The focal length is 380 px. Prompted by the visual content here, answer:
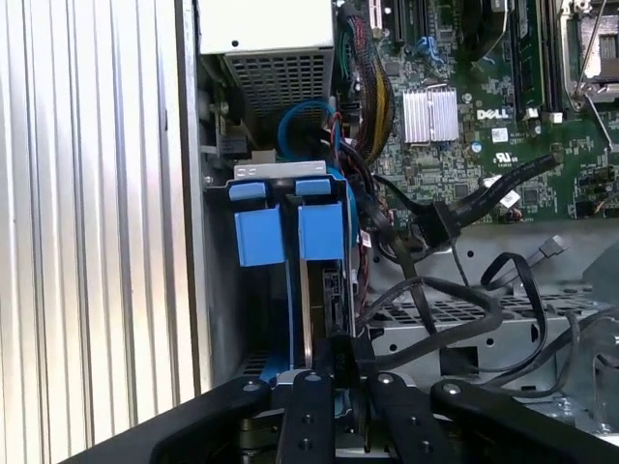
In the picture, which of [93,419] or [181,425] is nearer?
[181,425]

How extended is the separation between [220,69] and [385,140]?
0.113 metres

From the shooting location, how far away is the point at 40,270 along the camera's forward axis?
340 mm

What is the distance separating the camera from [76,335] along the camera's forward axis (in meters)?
0.339

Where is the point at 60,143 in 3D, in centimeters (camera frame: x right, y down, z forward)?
(-22.5, -8.4, 34.1)

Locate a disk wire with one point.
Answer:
(427, 285)

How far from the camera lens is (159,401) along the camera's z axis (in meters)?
0.339

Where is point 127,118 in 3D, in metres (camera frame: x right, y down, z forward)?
(-0.166, -0.107, 0.343)

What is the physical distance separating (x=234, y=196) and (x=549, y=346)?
0.653ft

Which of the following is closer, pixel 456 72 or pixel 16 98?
pixel 456 72

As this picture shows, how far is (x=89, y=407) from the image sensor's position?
1.110 ft

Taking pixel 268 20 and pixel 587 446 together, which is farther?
pixel 268 20

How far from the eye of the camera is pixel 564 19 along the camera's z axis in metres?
0.314

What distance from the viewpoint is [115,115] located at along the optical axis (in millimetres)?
343

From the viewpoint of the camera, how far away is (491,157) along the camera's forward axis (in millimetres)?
316

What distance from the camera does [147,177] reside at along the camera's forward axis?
1.122 feet

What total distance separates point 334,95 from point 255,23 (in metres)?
0.148

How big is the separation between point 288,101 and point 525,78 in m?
0.202
